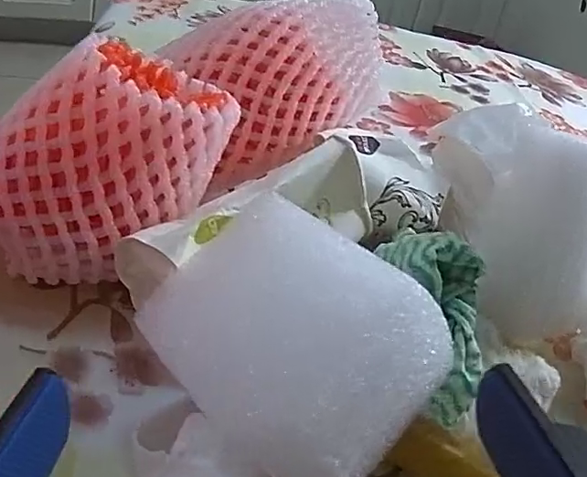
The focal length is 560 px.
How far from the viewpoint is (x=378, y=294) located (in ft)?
0.467

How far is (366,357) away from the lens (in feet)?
0.442

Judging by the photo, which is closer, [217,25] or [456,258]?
[456,258]

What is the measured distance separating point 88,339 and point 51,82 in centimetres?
9.6

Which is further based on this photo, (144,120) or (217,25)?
(217,25)

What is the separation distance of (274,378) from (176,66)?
16.5cm

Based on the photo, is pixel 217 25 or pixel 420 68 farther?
pixel 420 68

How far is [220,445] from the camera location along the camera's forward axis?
134 mm

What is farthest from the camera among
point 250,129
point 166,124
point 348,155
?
point 250,129

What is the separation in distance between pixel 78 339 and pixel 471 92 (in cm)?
38.1

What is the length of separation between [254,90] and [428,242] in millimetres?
109

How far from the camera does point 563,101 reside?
0.505 m

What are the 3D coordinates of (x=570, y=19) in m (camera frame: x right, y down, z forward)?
(0.774, -0.599, 1.345)

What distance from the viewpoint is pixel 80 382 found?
18.6 centimetres

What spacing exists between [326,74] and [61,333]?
0.530ft

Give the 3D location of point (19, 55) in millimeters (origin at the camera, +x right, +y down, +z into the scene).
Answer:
(-877, -587, 1593)

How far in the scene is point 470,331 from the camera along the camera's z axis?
0.585 ft

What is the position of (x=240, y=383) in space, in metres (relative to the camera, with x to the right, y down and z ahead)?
(-0.013, 0.036, 0.138)

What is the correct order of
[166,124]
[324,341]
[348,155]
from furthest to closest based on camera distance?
[348,155] → [166,124] → [324,341]

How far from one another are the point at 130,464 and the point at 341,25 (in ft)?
0.684

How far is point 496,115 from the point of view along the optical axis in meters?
0.268

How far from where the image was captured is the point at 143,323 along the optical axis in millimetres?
161

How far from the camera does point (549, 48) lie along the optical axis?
56.91 inches
